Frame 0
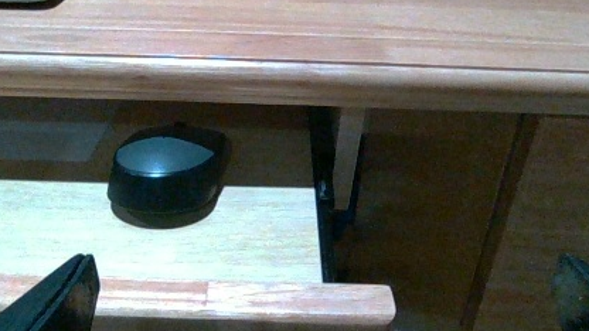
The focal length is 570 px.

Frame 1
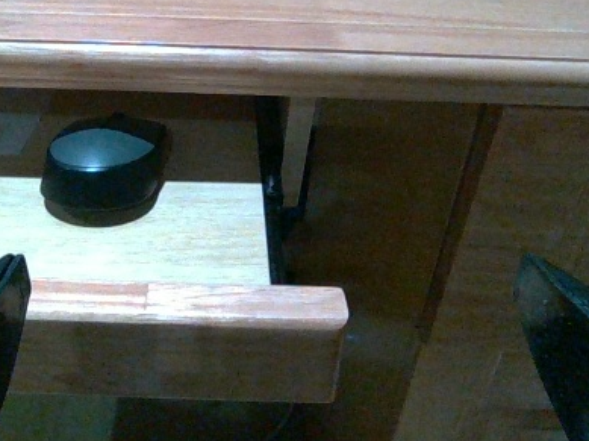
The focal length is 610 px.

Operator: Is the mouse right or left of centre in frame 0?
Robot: left
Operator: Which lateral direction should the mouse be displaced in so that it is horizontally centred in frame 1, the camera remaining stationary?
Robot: right
